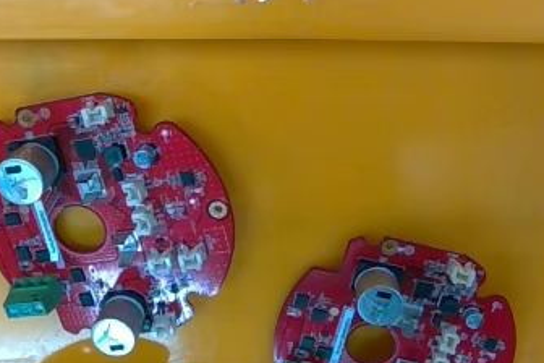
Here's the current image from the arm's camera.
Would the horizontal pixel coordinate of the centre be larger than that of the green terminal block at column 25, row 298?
Yes

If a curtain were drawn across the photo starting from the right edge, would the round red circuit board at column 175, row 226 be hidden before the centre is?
No

